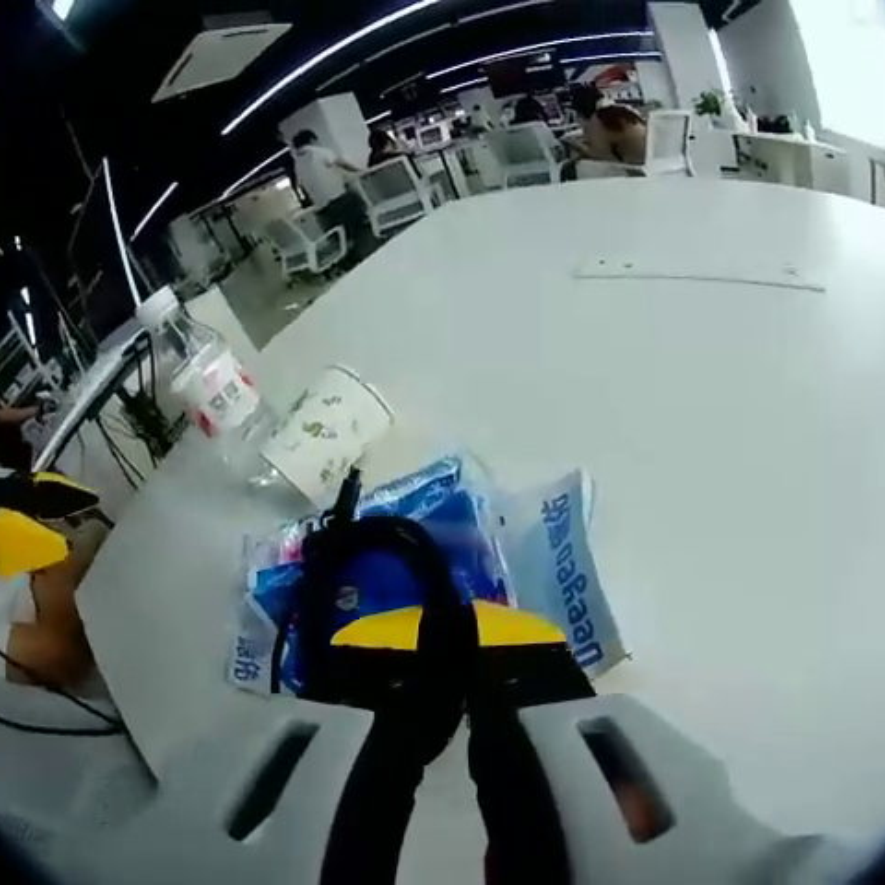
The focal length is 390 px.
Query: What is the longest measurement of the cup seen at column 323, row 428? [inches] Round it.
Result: 3
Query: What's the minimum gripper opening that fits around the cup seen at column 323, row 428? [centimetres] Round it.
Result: 6
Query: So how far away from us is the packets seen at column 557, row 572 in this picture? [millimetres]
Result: 153
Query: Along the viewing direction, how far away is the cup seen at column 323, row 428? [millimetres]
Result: 238
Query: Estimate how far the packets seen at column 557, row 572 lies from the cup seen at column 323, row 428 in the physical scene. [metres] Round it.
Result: 0.16
